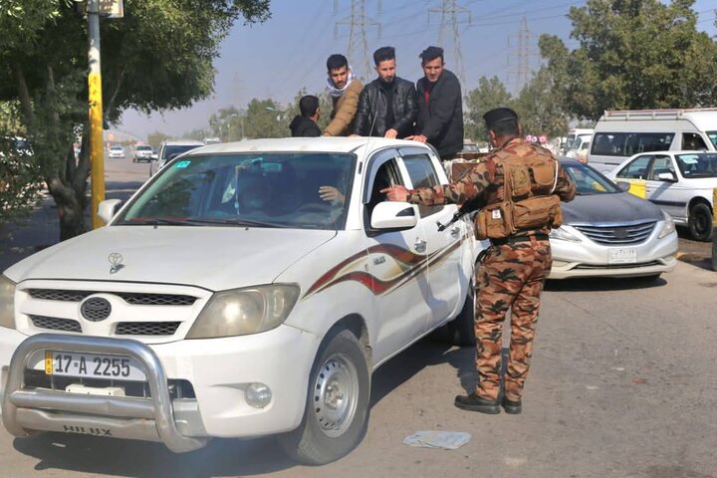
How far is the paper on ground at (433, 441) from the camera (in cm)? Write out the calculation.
Edge pixels: (404, 437), (468, 442)
True size ≈ 37.4 cm
Size in pixels = sqrt((468 - 404)^2 + (442 - 437)^2) = 64 px
Focal length ≈ 870 px
Distance = focal length * true size / size in pixels = 870 * 37.4 / 64 = 508.4 cm
